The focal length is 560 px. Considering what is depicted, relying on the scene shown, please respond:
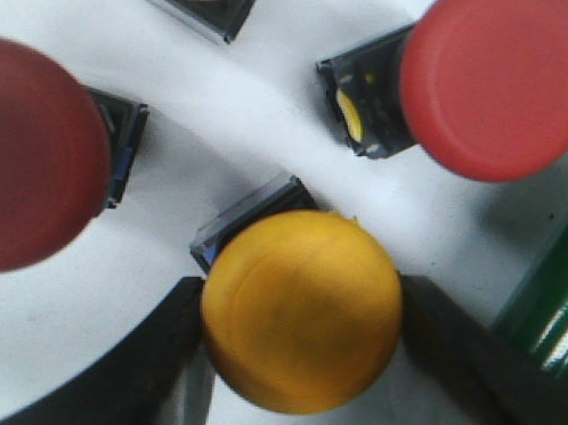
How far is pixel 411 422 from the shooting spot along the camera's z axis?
0.359 feet

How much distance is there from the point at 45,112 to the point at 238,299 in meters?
0.04

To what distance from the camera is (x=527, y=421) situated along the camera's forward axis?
0.219 feet

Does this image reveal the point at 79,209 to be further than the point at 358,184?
No

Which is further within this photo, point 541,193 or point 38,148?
point 541,193

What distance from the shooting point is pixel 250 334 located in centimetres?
10.4

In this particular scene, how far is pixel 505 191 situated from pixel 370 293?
0.10m

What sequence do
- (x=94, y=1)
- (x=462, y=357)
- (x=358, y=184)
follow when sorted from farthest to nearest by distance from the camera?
(x=358, y=184)
(x=94, y=1)
(x=462, y=357)

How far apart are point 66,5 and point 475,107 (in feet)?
0.38

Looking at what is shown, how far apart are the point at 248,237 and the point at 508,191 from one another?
0.12 m

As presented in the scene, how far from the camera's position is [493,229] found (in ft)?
0.62

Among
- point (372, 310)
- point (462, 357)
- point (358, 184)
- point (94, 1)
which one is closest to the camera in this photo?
point (462, 357)

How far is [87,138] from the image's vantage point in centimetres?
9.1

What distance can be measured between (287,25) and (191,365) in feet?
0.35

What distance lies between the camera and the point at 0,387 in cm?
17.3

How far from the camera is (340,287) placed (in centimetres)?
10.5

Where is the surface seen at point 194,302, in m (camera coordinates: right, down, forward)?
(-0.017, 0.017, 0.109)

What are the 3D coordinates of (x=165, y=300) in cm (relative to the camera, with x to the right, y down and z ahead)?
(-2.3, 1.7, 11.0)

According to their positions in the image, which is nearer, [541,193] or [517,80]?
[517,80]

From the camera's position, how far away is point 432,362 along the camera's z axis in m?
0.10

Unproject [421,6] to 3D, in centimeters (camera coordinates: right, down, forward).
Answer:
(4.3, -6.4, 17.0)

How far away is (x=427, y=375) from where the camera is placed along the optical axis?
0.10 m

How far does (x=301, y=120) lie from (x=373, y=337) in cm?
8.4
